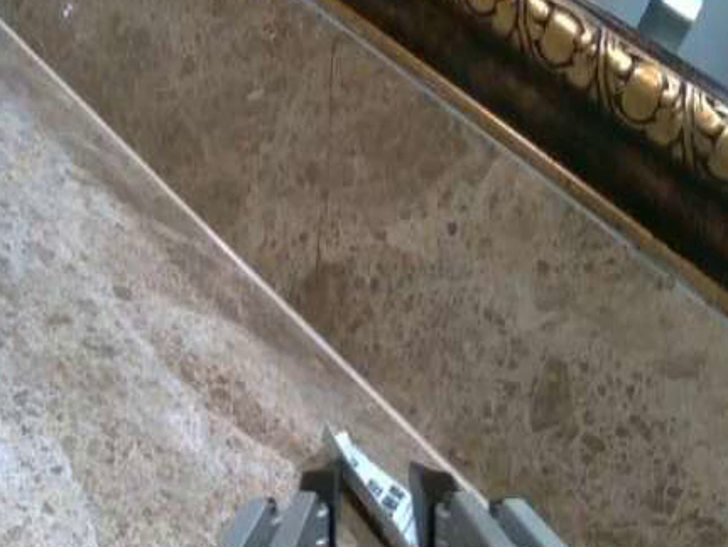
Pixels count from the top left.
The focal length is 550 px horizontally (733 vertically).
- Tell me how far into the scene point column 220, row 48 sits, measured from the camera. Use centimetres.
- 34.0 cm
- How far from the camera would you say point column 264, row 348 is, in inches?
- 11.4 in
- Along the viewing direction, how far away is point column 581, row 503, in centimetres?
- 27.1 cm
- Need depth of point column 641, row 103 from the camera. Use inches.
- 9.4 in
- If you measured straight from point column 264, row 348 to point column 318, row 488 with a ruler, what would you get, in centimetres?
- 12.1 cm
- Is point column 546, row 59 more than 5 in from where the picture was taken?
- Yes
